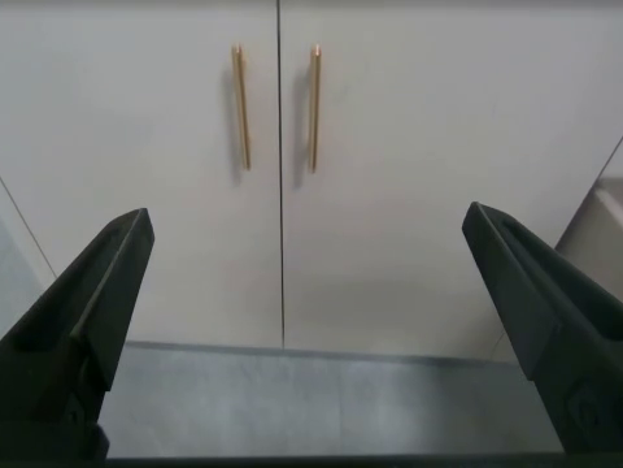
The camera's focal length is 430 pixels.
For point 501,419 versus point 488,156, the deeper object is point 501,419.
For point 362,64 versus point 378,222, the deeper object is point 378,222.
For point 492,142 versus point 258,276, the deeper object is point 258,276.
Along the camera's viewing axis, point 170,190 is 58.6 centimeters out.
Point 501,419 and point 378,222 sit about 57.6 centimeters from each other.
